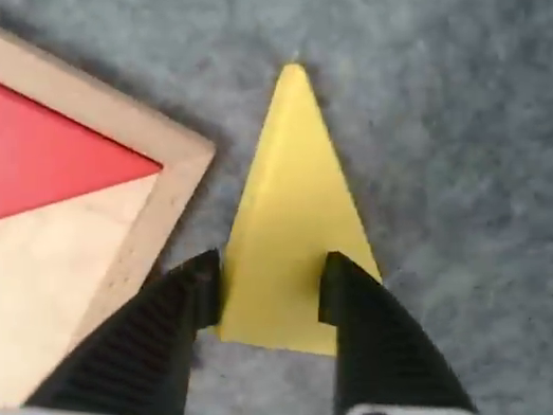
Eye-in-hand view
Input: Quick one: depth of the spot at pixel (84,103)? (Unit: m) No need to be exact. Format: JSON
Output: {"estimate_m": 0.11}
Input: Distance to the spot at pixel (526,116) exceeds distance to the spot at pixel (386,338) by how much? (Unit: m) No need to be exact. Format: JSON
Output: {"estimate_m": 0.03}
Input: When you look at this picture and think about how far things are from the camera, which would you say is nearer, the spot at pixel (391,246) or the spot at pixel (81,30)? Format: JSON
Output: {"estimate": "spot at pixel (81,30)"}
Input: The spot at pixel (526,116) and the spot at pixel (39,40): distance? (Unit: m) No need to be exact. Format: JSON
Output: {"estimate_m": 0.12}
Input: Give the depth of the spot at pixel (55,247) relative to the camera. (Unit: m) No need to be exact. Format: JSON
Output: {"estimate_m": 0.13}
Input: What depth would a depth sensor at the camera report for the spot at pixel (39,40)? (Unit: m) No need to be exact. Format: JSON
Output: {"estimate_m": 0.11}
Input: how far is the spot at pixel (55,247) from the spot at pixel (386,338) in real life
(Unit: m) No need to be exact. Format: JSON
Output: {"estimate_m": 0.09}
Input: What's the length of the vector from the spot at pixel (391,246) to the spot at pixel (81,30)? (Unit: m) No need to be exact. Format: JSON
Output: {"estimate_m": 0.10}
